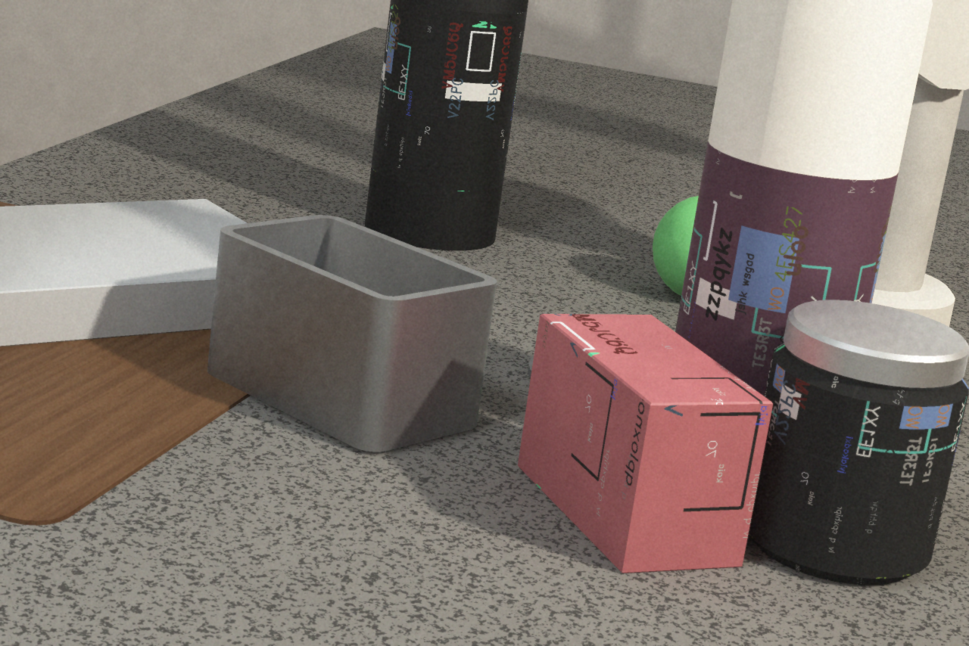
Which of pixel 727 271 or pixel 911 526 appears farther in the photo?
pixel 727 271

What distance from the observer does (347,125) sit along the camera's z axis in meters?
1.53

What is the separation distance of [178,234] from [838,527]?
0.44 meters

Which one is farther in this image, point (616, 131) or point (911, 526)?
point (616, 131)

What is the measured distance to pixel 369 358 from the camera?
2.764ft

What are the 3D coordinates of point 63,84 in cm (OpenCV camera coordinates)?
(-95.9, -54.4, 425.0)

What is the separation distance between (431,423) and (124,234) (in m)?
0.25

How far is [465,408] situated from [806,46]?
234 mm

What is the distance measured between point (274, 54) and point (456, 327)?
3604 millimetres

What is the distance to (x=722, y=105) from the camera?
0.84m

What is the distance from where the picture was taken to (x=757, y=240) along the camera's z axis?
835 millimetres

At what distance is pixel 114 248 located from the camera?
1.01 m

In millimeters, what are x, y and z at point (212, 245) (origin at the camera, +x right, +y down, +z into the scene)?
(-151, -43, 1037)

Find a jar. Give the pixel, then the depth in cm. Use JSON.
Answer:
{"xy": [859, 441], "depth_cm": 76.5}

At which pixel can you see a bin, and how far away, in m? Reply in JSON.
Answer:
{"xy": [350, 330], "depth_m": 0.848}

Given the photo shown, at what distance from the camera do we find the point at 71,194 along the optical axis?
121.9 centimetres

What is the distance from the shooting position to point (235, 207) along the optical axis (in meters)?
1.24

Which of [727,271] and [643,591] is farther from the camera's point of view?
[727,271]

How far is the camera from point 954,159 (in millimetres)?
1750
